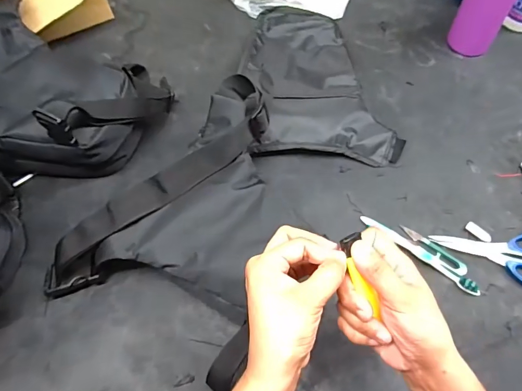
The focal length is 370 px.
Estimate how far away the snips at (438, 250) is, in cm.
50.2
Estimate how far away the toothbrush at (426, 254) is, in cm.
49.8
